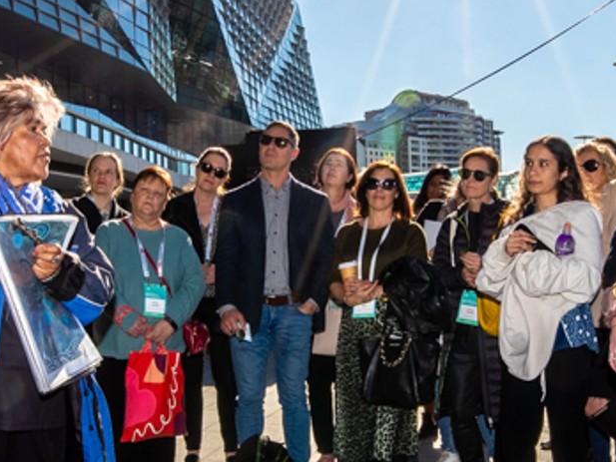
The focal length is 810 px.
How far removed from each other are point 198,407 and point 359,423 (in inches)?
57.0

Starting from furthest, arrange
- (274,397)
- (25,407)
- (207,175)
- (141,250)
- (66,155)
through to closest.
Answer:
(66,155) > (274,397) > (207,175) > (141,250) > (25,407)

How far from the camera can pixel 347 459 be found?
448 centimetres

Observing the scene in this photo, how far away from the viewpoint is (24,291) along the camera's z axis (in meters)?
2.45

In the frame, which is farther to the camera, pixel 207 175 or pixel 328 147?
pixel 328 147

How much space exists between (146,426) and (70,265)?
224 cm

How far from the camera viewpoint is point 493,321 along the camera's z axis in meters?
4.35

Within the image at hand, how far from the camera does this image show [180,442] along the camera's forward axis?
629cm

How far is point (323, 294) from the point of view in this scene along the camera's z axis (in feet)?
16.7

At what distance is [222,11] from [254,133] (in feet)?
162

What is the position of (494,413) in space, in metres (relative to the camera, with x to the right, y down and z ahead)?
(0.97, 0.95, 4.31)

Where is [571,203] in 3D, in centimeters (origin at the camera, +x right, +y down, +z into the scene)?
(127, -14, 398)

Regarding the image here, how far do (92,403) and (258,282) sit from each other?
87.1 inches

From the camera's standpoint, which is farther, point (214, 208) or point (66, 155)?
point (66, 155)

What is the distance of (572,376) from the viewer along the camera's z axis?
12.6 feet

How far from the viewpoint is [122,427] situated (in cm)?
468

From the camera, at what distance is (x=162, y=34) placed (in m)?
46.8

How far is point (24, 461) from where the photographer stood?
2.65 metres

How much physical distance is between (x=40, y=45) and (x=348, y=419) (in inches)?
1336

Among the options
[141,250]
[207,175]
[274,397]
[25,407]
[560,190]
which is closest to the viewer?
[25,407]

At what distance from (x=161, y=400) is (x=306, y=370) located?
0.92 meters

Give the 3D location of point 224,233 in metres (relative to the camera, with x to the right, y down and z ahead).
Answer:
(-0.53, 0.02, 5.10)

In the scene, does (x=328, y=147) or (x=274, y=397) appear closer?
(x=274, y=397)
